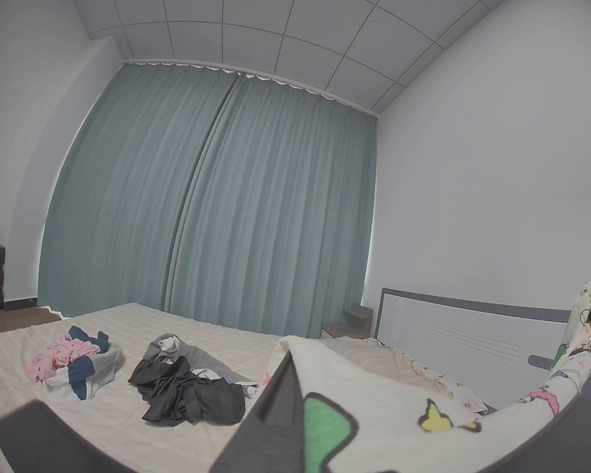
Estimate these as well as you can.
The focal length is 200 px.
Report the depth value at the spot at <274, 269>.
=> 5.4 feet
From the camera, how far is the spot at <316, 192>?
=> 6.0 feet
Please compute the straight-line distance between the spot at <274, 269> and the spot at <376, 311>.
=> 3.1 feet
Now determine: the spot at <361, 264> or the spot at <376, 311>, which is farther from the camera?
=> the spot at <361, 264>
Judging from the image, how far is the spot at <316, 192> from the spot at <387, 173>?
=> 2.5 feet
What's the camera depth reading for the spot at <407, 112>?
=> 5.1 feet
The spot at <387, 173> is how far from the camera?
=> 5.9 feet
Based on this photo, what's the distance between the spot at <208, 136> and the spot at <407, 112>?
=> 6.3 feet
